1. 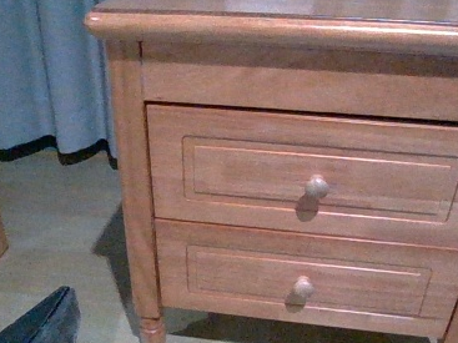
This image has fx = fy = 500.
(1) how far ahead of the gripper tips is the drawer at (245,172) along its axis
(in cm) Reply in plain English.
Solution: 37.5 cm in the pointing direction.
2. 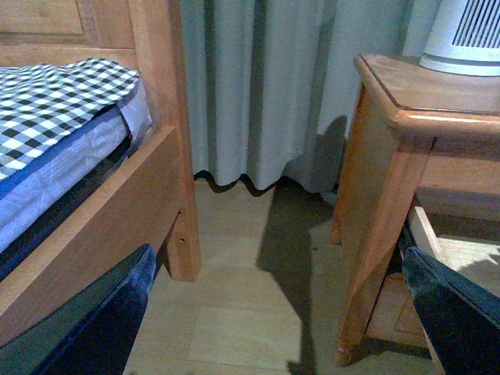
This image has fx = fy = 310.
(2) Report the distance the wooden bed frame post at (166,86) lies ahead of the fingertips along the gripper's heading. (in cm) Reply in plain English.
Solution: Around 42.1 cm forward.
